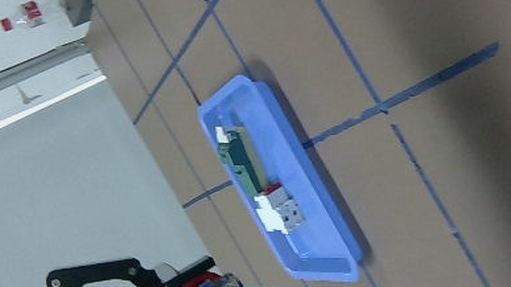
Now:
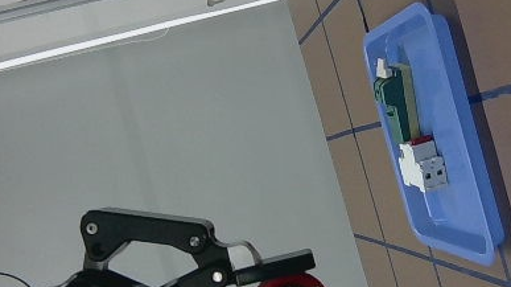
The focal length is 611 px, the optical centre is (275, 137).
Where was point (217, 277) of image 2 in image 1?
moved
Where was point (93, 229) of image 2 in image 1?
moved
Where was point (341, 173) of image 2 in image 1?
[205, 236]
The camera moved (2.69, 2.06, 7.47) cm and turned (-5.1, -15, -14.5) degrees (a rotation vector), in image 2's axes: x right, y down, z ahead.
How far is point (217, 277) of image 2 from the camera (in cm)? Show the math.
Match in image 1: it moved, so can't triangulate
Depth by eye ≈ 27.4 cm
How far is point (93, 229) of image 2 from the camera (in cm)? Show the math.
Match in image 1: it moved, so can't triangulate
Depth by eye ≈ 28.0 cm
